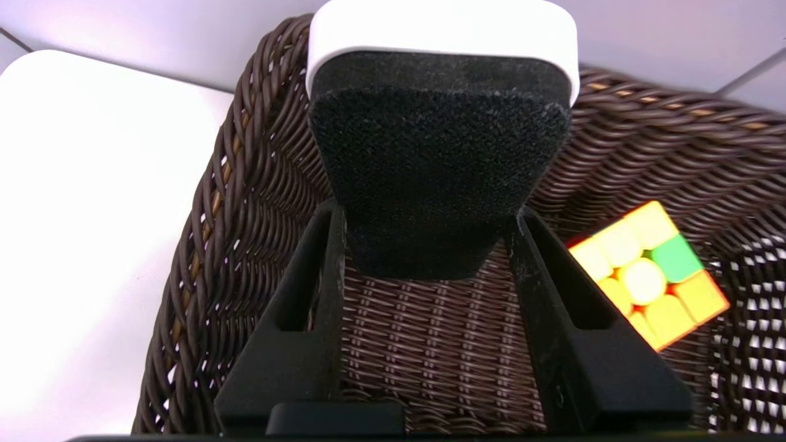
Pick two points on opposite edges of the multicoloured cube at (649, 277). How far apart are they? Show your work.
Real size ~ 5.8 cm
Opposite edges: (612, 223), (688, 332)
Size in the image = sqrt((688 - 612)**2 + (332 - 223)**2) = 133 px
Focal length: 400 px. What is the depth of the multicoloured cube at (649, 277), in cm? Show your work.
Depth = focal length * real size / size in the image = 400 * 5.8 / 133 = 17.4 cm
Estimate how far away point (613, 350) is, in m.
0.083
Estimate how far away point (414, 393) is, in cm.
22.1
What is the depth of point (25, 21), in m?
0.253
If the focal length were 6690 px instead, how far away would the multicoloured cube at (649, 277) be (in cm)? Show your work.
Depth = focal length * real size / size in the image = 6690 * 5.8 / 133 = 291.7 cm
